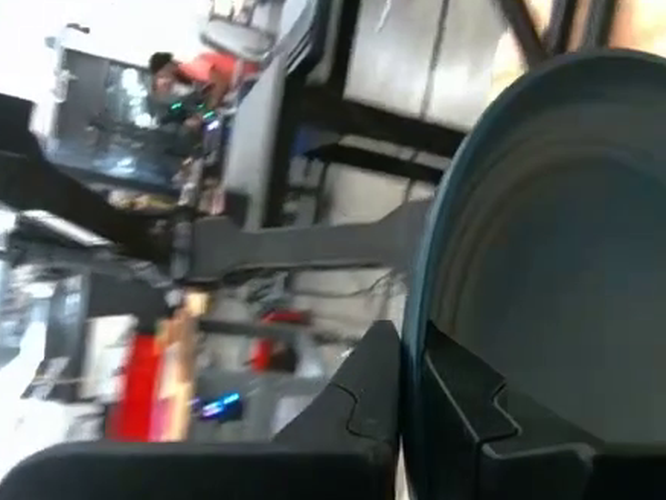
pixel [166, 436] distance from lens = 198.8 cm
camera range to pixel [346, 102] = 101.1 cm
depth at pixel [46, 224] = 37.9 cm
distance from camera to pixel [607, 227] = 14.3 cm
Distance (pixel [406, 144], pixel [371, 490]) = 107.6 cm
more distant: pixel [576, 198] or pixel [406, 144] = pixel [406, 144]
